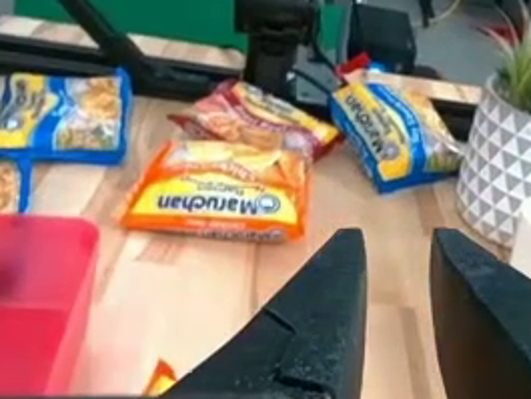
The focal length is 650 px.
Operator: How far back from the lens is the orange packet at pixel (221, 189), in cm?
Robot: It's roughly 52.7 cm from the lens.
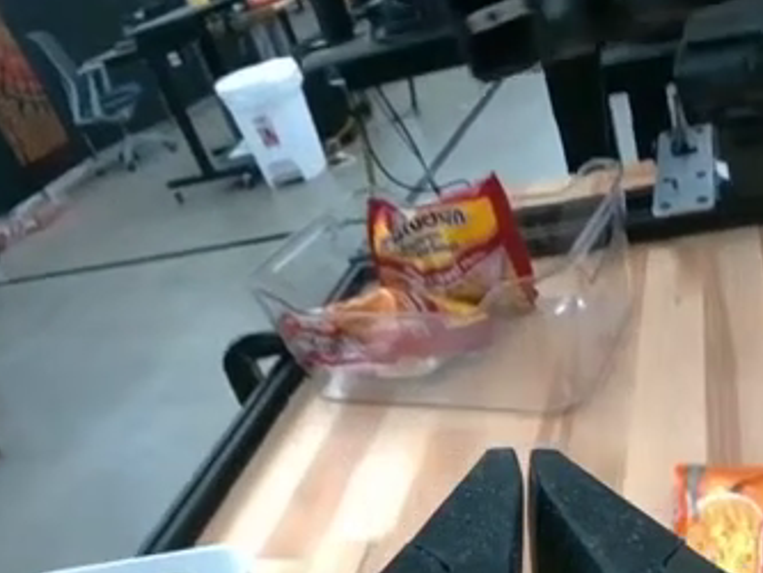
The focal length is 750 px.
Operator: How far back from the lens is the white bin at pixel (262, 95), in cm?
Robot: It's roughly 399.3 cm from the lens.
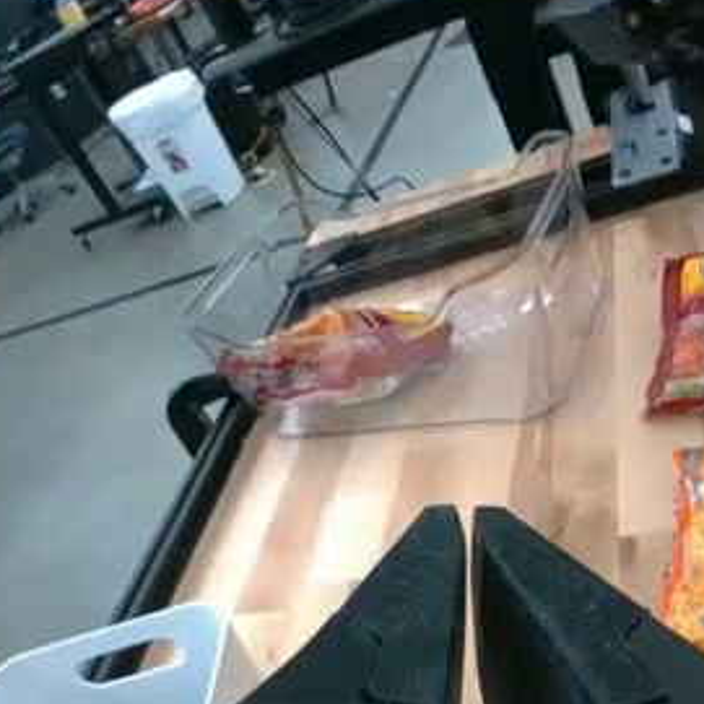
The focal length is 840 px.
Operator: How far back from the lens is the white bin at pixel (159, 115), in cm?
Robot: It's roughly 403.6 cm from the lens.
